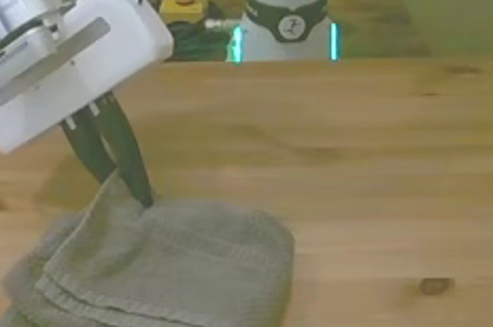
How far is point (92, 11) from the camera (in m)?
0.677
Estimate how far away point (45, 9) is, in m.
0.685
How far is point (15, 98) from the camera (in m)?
0.733
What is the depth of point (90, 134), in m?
0.722
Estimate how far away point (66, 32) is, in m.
0.693
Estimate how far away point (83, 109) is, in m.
0.712
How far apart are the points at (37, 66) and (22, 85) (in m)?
0.023
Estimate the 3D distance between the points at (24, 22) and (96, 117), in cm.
10.0
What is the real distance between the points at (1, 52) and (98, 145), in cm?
11.7
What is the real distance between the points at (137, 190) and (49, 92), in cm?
11.2
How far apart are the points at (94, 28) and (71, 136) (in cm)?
10.1
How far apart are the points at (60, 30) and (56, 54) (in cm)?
2.2
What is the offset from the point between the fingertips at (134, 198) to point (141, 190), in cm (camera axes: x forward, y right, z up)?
-0.8, 0.6, 0.8
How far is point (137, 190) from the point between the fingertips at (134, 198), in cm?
1.6
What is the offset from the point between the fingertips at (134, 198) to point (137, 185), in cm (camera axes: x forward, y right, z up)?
-1.2, 0.2, 1.2
